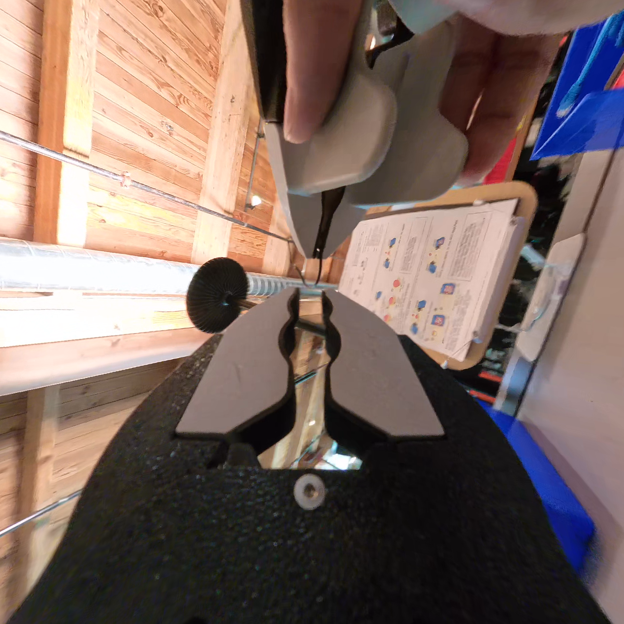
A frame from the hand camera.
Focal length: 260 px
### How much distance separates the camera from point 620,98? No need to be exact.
0.2 m

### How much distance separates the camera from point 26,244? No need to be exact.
1.3 m

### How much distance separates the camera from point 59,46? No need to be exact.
1.5 m

